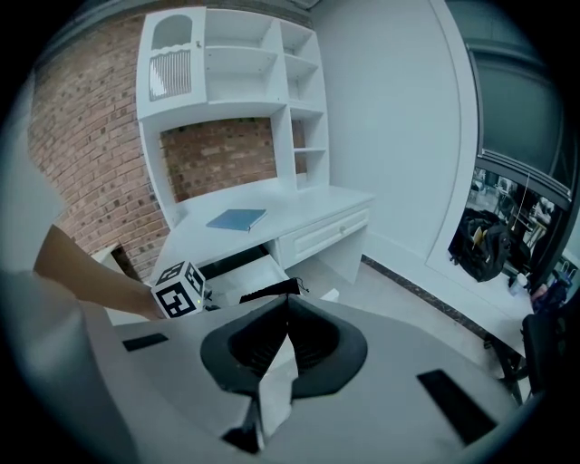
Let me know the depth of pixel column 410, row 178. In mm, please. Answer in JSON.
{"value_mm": 701}
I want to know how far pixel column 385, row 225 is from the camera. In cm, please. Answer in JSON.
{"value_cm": 96.4}
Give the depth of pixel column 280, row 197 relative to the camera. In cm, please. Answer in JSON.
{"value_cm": 75.0}
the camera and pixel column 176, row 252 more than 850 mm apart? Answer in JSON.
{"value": false}
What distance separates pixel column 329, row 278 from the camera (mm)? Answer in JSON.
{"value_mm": 1167}
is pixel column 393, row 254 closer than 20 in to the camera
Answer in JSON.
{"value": false}
